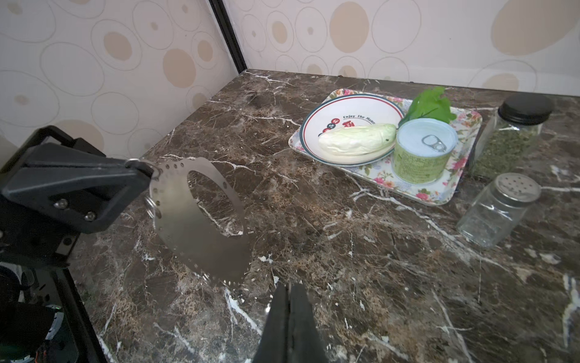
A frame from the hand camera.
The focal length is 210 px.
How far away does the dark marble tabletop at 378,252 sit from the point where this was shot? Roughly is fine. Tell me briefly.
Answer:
Estimated at 28 centimeters.
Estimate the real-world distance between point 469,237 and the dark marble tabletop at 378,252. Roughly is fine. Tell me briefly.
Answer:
Close to 11 centimeters.
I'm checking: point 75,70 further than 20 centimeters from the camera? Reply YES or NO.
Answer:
YES
